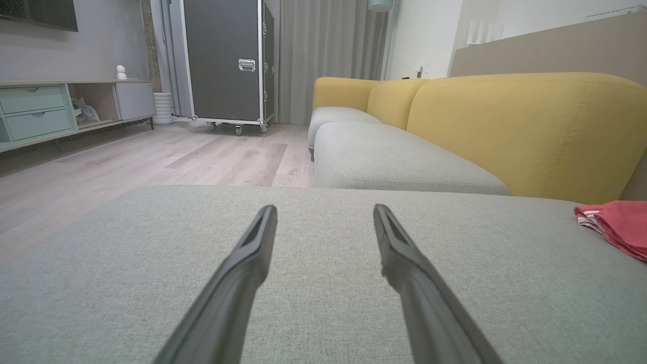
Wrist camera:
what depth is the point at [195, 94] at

244.5 cm.

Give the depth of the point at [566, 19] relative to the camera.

116.2 cm.

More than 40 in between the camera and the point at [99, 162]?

Yes.

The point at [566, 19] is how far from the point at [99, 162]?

286.2 cm.

